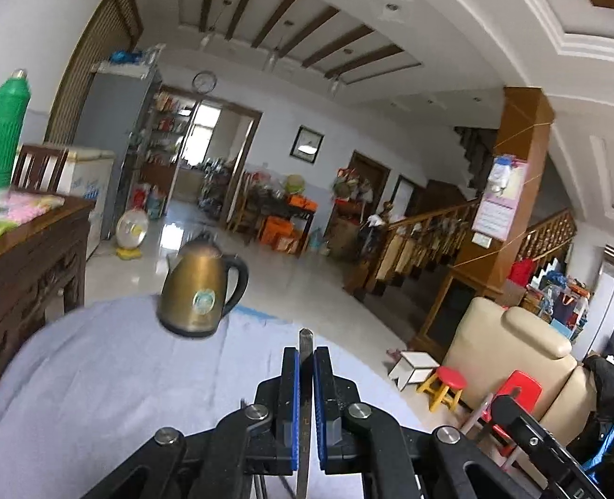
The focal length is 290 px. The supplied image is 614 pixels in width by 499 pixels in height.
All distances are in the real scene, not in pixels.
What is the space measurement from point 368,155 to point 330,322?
3.639 meters

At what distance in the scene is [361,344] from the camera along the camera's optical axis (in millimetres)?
2226

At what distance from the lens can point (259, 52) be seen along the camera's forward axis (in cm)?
322.5

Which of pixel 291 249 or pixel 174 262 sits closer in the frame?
pixel 174 262

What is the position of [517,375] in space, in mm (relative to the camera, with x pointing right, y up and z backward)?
(1238, -684, -1221)

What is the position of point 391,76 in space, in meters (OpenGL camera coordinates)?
(1.023, 2.130, -2.939)

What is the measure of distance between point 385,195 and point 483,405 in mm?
4702

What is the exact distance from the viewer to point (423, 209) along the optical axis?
5630 mm

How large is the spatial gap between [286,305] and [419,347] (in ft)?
4.063

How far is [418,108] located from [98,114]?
424.1cm

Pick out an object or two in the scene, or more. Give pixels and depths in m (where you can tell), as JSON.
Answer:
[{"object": "grey cloth", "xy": [105, 382], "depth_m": 0.364}, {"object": "brass kettle", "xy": [201, 290], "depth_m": 0.592}, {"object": "green thermos", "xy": [0, 129]}, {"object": "beige armchair", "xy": [513, 363], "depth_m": 1.343}, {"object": "utensil", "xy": [303, 457]}]

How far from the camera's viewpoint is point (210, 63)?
3.536m

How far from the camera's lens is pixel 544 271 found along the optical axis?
2.964 meters

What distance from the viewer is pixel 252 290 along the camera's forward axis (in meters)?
2.508

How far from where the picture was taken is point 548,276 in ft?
9.467

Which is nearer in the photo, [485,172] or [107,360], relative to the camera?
[107,360]

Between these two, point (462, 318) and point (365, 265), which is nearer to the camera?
point (462, 318)

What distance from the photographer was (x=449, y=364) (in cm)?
177.2
